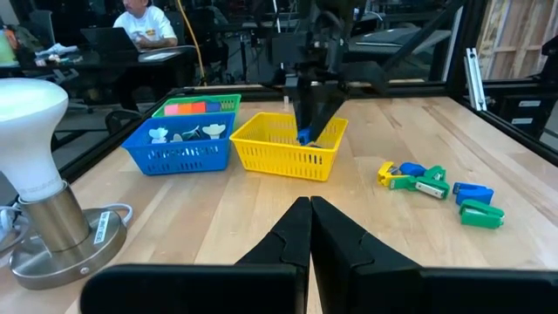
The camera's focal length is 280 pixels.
How far back from the lens is pixel [322, 234] (cm)? Number only. 8.0
Find the distance between pixel [71, 240] and the camera. (Unit: cm) Number only. 27.1
Judging by depth only, is pixel [30, 252] nearer to the viewer than pixel [451, 126]? Yes or no? Yes.
